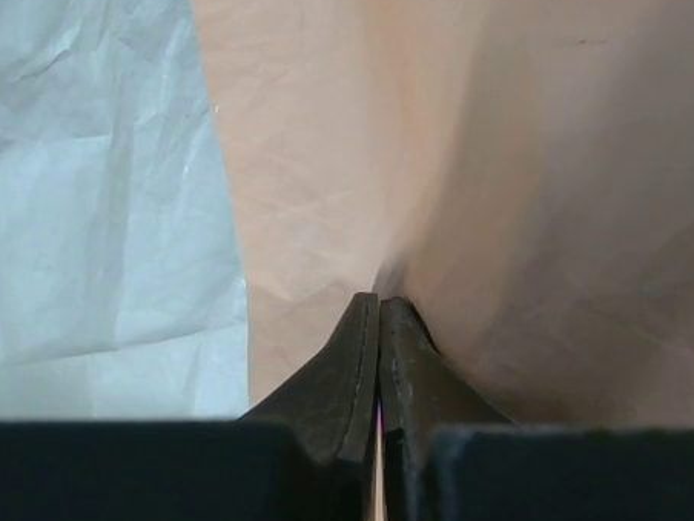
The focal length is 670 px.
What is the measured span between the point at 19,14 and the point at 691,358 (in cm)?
21.4

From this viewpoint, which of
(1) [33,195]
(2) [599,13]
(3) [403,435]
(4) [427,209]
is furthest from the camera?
(1) [33,195]

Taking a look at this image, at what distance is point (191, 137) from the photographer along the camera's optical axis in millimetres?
179

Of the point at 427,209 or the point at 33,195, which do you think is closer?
the point at 427,209

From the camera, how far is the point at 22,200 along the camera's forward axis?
0.739 feet

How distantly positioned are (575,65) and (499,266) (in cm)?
4.6

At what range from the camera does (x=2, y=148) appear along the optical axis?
0.743 feet

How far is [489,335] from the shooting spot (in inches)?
5.99

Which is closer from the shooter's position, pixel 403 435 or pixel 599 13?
pixel 403 435

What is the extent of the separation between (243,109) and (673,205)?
103 millimetres

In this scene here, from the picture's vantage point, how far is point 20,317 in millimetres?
236

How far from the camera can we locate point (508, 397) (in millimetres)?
154

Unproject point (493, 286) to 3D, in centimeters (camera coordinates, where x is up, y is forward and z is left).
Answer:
(-0.6, 14.8, -3.3)

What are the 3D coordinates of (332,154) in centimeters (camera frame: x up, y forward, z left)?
(2.5, 15.8, 0.3)

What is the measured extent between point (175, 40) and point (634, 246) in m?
0.13

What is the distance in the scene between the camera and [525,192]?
5.52 inches

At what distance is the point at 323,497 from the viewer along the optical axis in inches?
1.73

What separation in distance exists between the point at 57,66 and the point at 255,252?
0.09m

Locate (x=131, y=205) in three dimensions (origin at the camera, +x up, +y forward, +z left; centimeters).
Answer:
(1.6, 19.6, 6.2)

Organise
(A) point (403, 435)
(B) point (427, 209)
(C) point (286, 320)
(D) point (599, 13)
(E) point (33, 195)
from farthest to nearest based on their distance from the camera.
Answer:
1. (E) point (33, 195)
2. (C) point (286, 320)
3. (B) point (427, 209)
4. (D) point (599, 13)
5. (A) point (403, 435)

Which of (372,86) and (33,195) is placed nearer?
(372,86)

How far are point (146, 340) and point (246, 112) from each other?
78 mm

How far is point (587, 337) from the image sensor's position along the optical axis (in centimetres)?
14.3
